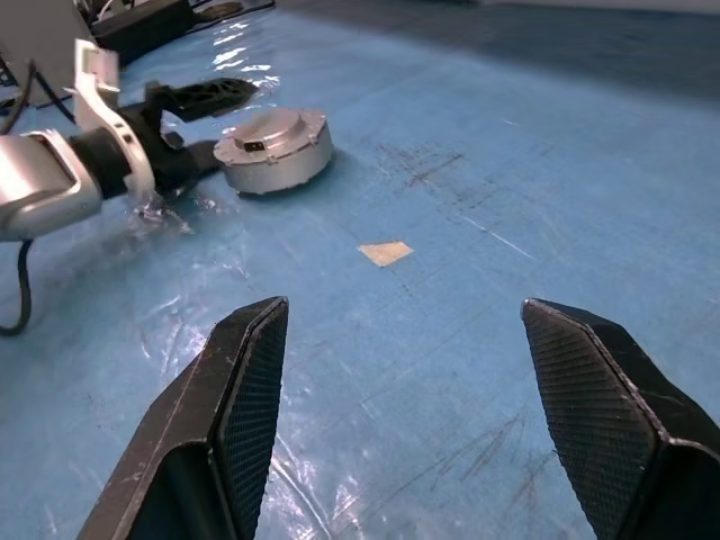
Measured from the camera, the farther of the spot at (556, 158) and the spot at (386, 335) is the spot at (556, 158).
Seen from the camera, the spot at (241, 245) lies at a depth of 11.3 in.
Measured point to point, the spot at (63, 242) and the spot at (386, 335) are 10.1 in apart.
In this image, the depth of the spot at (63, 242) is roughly 12.7 in.
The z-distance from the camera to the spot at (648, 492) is 2.4 in.
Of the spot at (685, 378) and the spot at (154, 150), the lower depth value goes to the spot at (685, 378).
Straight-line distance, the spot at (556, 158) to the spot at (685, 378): 7.0 in.
